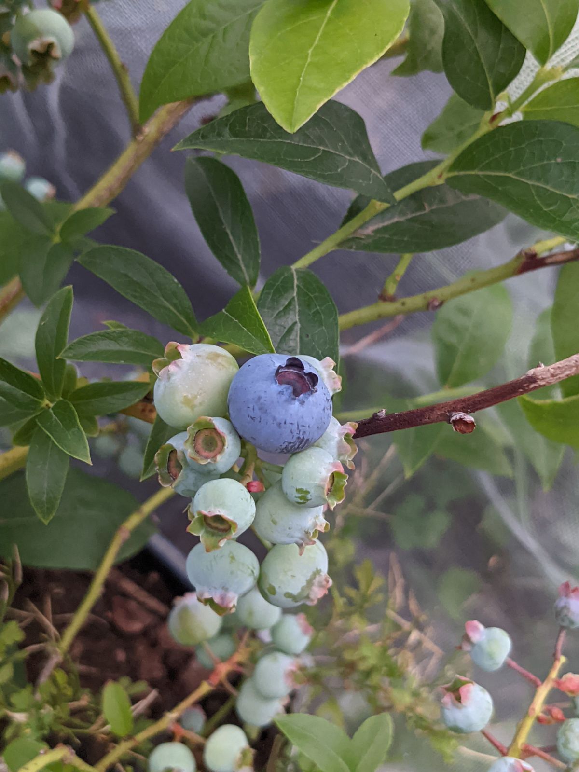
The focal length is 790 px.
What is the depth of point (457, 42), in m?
0.14
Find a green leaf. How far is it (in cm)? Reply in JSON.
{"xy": [301, 149], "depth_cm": 14.4}
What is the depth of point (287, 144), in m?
0.14
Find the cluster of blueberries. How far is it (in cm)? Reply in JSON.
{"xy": [258, 503], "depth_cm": 12.3}
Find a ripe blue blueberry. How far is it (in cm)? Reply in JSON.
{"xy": [280, 403], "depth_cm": 10.7}
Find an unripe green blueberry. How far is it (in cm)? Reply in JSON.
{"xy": [192, 383], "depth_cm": 11.5}
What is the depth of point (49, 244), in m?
0.19
